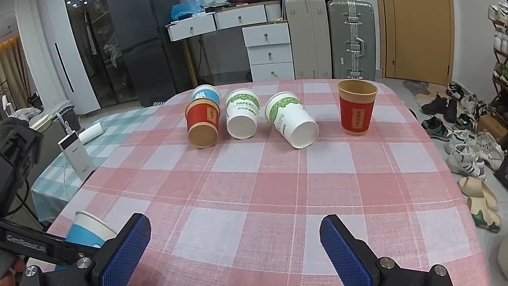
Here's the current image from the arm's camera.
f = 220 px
the red cup located at (202,112) est. width: 59 millimeters
